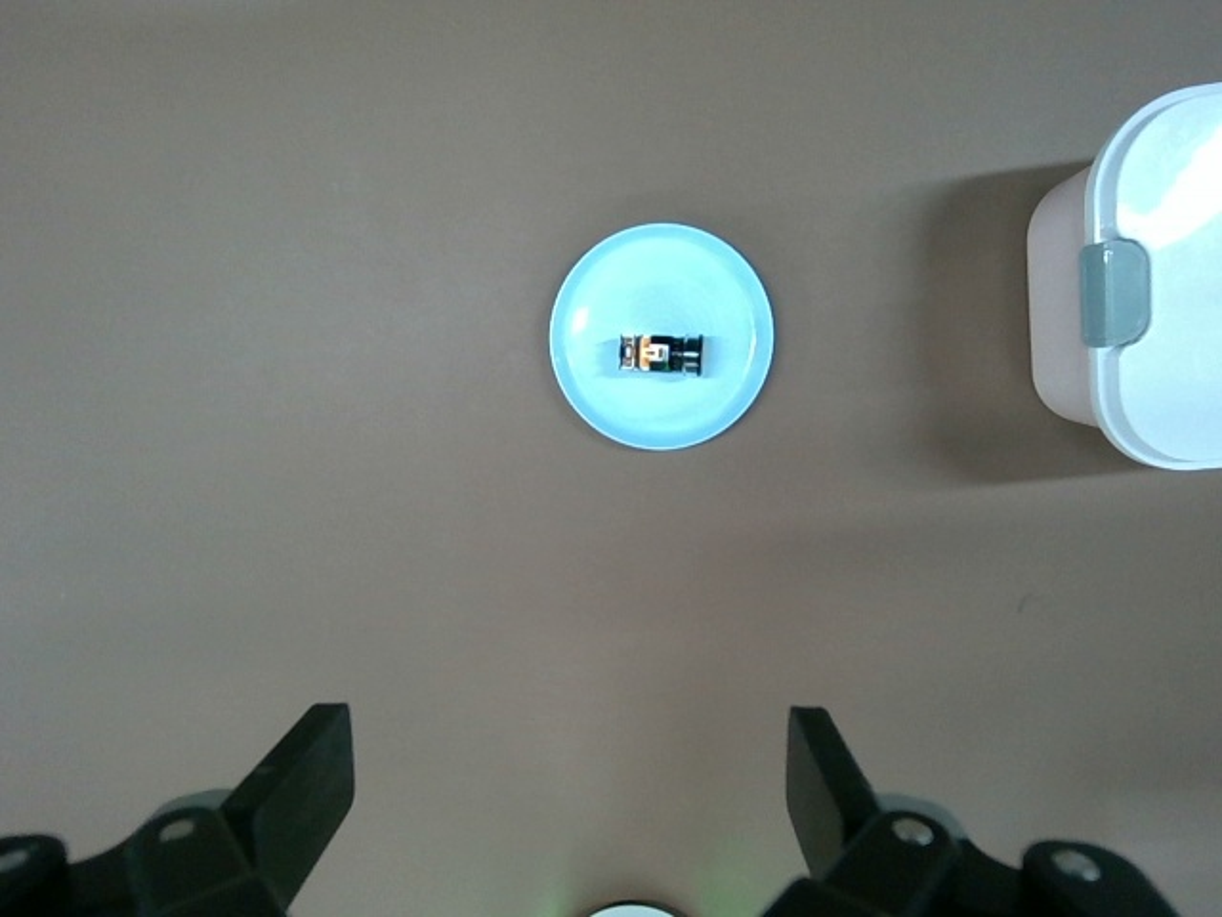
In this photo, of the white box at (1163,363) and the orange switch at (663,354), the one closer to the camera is the white box.
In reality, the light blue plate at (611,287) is 18.7 cm wide.
